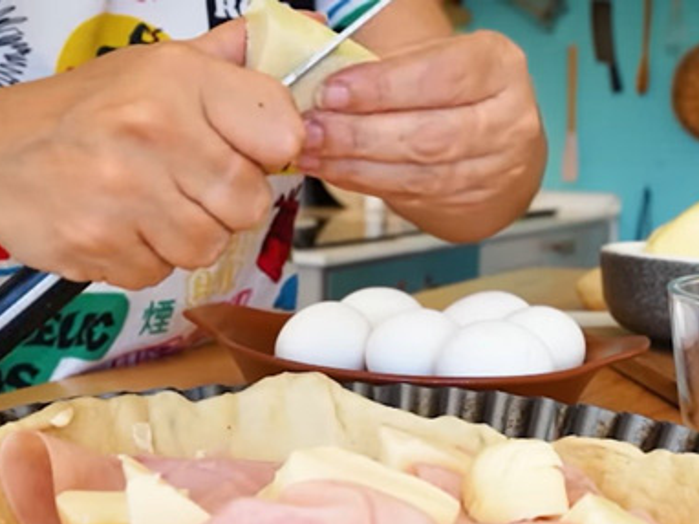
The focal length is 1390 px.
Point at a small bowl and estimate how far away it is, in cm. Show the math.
Pixel: (266, 327)
Edge pixels: (185, 316), (646, 349)
Size in the image = √((646 - 185)² + (349 - 316)²) = 462 px
Actual size ≈ 24.7 cm
Distance = focal length × actual size / size in the image = 1390 × 24.7 / 462 = 74.3 cm
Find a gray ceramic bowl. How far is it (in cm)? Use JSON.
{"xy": [655, 273], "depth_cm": 86.1}
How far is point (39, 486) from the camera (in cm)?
54.2
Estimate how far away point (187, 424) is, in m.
0.61
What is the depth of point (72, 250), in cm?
62.6
